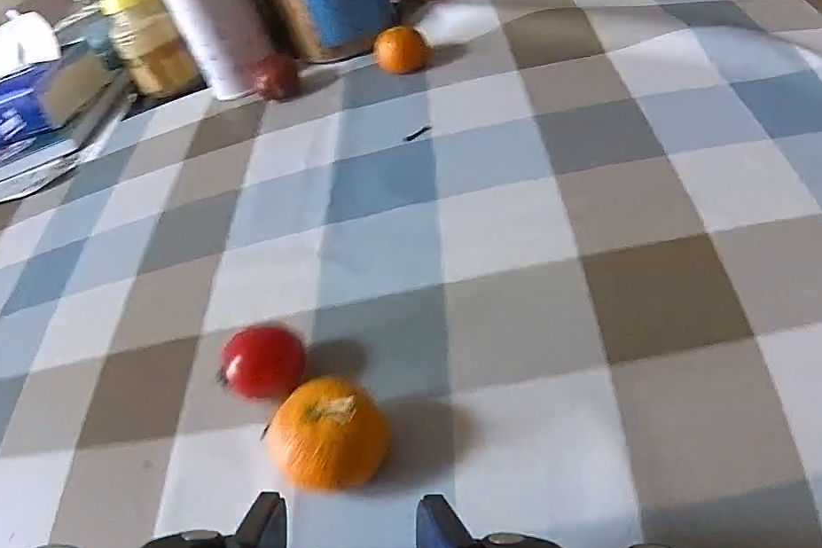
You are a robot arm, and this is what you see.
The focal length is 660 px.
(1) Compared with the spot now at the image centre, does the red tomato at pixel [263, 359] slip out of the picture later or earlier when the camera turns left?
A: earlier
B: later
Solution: B
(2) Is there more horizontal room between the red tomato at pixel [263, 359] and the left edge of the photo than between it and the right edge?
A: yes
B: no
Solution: B
